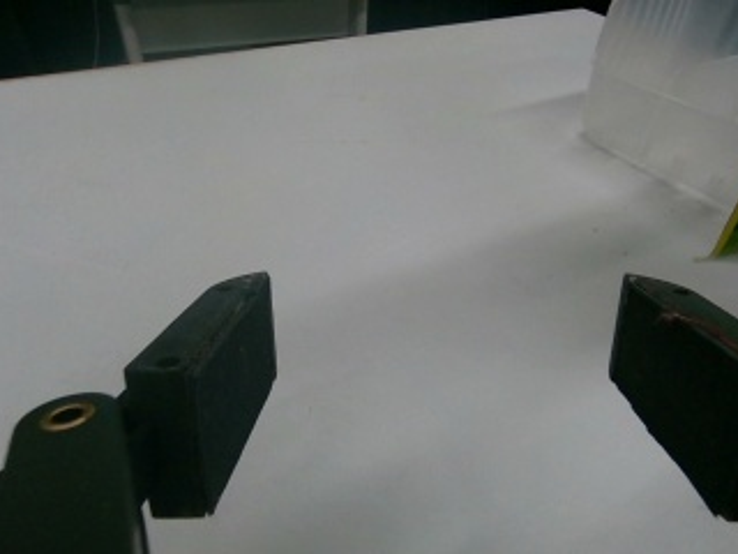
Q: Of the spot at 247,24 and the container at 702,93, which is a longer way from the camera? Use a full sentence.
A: Looking at the spot at 247,24 and the container at 702,93, the one further back is the spot at 247,24.
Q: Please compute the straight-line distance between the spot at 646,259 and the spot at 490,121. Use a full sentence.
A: As the crow flies, the spot at 646,259 to the spot at 490,121 is 0.16 m.
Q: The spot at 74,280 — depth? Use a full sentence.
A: The depth of the spot at 74,280 is 0.22 m.
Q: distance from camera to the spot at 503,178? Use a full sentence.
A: From the look of it, the spot at 503,178 is 0.30 m from the camera.
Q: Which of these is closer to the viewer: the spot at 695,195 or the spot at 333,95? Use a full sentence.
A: Depth-wise, of the spot at 695,195 and the spot at 333,95, the nearer is the spot at 695,195.
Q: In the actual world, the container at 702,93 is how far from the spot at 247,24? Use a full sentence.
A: The distance of the container at 702,93 from the spot at 247,24 is about 1.55 m.
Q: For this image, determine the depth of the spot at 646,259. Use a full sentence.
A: The distance between the lens and the spot at 646,259 is 0.25 m.
